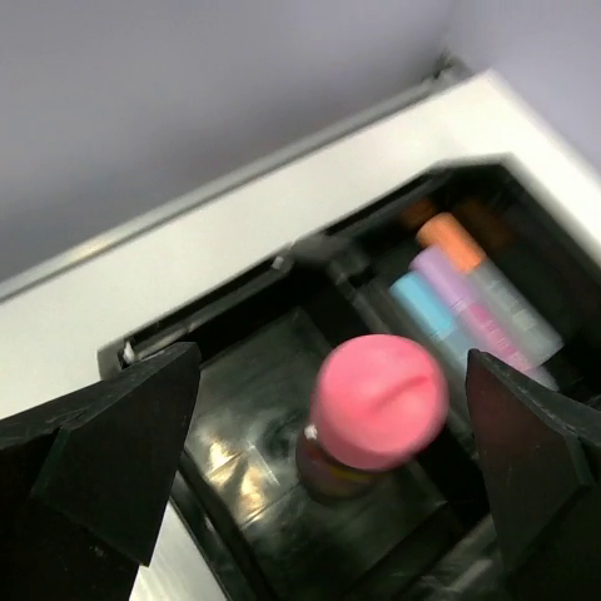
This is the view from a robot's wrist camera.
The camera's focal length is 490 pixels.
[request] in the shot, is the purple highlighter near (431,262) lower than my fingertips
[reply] No.
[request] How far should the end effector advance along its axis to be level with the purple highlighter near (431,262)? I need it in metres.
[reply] 0.139 metres or so.
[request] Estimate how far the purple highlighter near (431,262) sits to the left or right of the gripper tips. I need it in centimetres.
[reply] It comes to 5.7 centimetres right.
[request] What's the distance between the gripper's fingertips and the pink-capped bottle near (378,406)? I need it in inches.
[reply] 1.0 inches from the fingertips.
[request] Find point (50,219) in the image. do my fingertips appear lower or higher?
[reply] The fingertips are lower in the image.
